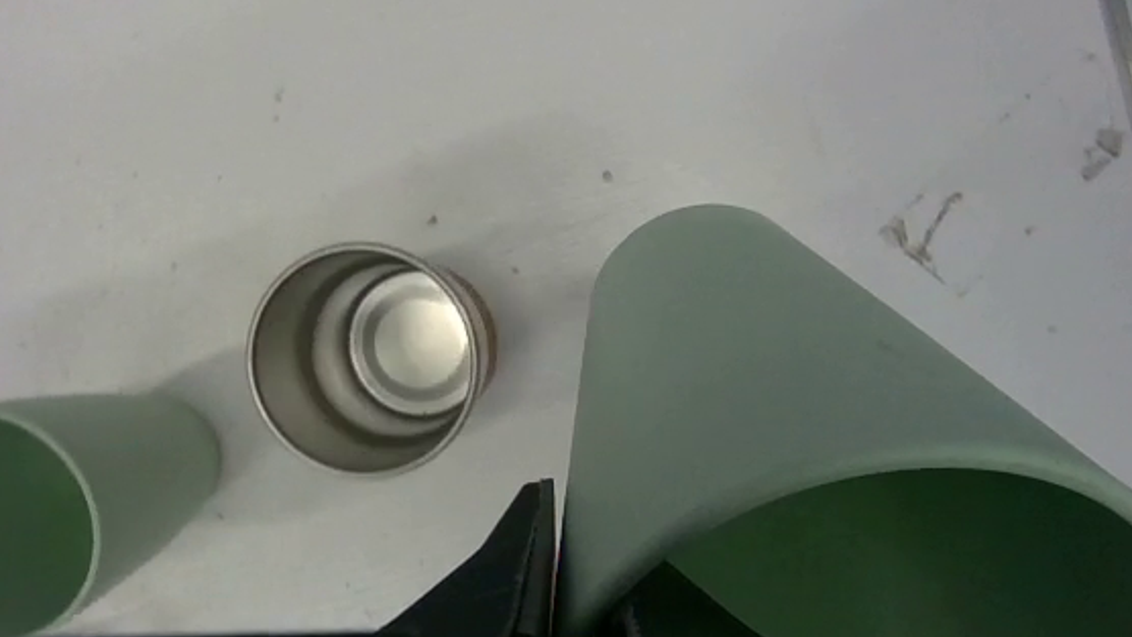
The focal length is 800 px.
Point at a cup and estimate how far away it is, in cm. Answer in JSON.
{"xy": [43, 497], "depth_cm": 31.1}
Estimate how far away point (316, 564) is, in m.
0.357
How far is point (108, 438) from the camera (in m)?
0.267
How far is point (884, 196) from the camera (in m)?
0.331
